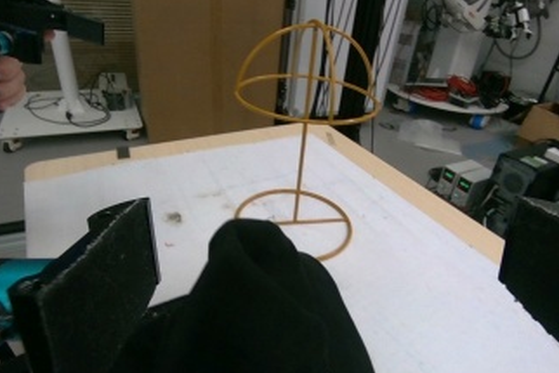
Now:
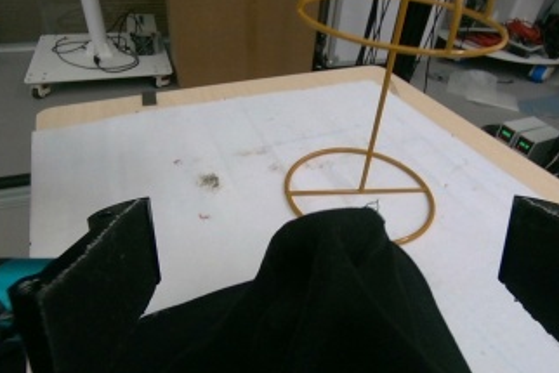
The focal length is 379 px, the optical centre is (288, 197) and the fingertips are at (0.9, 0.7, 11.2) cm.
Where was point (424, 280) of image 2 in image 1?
[333, 282]
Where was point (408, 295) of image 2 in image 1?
[313, 288]
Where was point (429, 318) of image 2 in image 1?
[333, 306]
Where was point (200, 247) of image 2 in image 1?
[165, 267]
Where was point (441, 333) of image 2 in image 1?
[341, 317]
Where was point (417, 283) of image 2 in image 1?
[324, 282]
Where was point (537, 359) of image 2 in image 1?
[422, 339]
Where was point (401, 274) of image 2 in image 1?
[309, 274]
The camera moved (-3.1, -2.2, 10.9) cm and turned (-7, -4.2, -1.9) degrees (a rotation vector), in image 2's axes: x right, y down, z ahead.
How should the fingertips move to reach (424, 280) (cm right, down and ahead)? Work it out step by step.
Same point in image 1: (333, 282)
Lens distortion: small
With the camera's turn undone = (333, 282) rotated by (7, 4.2, 1.9) degrees = (358, 237)
Parallax in x = 358 - 424 = -66 px
Pixels from centre = 358 - 288 = 70 px
Depth = (focal length × move right - pixels from centre × move ahead) / parallax = (379 × (-3.1) - 70 × 10.9) / (-66) = (-1174.9 - 763) / (-66) = -1937.9 / (-66) = 29.4 cm
Right of the camera = (x - centre x) × depth / focal length = (424 - 288) × 29.4 / 379 = 10.5 cm
Down from the camera = (y - centre y) × depth / focal length = (280 - 197) × 29.4 / 379 = 6.4 cm
From the fingertips = (right, down, depth) - fingertips = (10.5, 6.4, 29.4) - (0.9, 0.7, 11.2) = (9.6, 5.7, 18.2) cm
Between the fingers? no
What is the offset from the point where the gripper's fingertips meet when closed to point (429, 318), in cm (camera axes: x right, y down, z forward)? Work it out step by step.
Same point in image 1: (333, 306)
Lens distortion: small
With the camera's turn undone = (333, 306) rotated by (7, 4.2, 1.9) degrees = (357, 260)
Parallax in x = 357 - 429 = -72 px
Pixels from centre = 357 - 288 = 69 px
Depth = (focal length × move right - pixels from centre × move ahead) / parallax = (379 × (-3.1) - 69 × 10.9) / (-72) = (-1174.9 - 752.1) / (-72) = -1927 / (-72) = 26.8 cm
Right of the camera = (x - centre x) × depth / focal length = (429 - 288) × 26.8 / 379 = 10.0 cm
Down from the camera = (y - centre y) × depth / focal length = (318 - 197) × 26.8 / 379 = 8.6 cm
From the fingertips = (right, down, depth) - fingertips = (10.0, 8.6, 26.8) - (0.9, 0.7, 11.2) = (9.1, 7.9, 15.6) cm
Between the fingers? no
